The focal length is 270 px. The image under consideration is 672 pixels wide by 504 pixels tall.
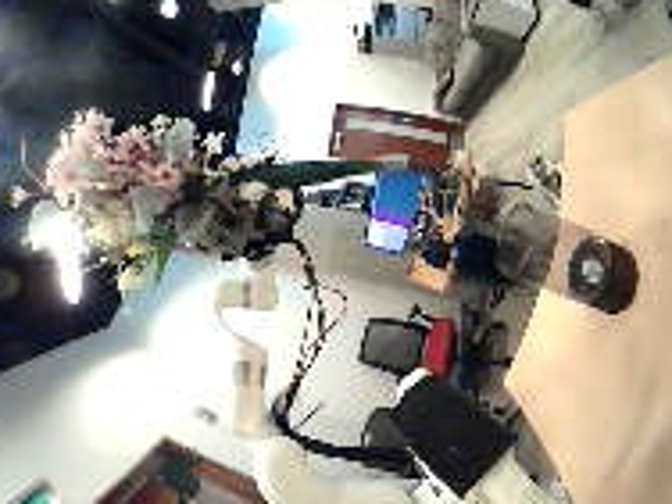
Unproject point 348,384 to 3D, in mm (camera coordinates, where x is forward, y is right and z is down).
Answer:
(2066, 134, 1075)

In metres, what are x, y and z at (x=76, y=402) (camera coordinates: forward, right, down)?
(1.146, -1.818, 1.023)

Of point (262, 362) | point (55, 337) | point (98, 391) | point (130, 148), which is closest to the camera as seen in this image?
point (130, 148)

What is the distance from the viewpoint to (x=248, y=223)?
32.0 centimetres

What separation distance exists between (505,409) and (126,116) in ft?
13.470

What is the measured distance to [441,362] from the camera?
1.821 metres

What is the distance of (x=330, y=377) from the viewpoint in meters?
2.090

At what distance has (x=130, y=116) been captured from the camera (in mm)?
2142

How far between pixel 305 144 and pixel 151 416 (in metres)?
3.848

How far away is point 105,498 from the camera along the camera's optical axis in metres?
0.669

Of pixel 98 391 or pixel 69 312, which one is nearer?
pixel 98 391

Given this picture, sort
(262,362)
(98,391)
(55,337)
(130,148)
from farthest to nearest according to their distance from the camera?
(55,337) → (98,391) → (262,362) → (130,148)

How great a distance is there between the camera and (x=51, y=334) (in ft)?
5.045

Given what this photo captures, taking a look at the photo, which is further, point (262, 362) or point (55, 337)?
point (55, 337)

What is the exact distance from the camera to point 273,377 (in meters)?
1.871

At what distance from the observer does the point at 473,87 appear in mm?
2773

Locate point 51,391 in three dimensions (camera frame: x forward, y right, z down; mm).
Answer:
(1098, -2076, 969)

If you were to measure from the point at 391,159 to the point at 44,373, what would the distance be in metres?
2.725

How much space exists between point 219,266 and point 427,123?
3.573 meters

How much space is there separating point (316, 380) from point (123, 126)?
10.107ft

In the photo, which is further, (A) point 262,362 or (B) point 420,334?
(B) point 420,334

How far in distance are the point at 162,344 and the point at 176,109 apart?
272.3 centimetres

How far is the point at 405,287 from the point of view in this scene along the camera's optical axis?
275.3 centimetres
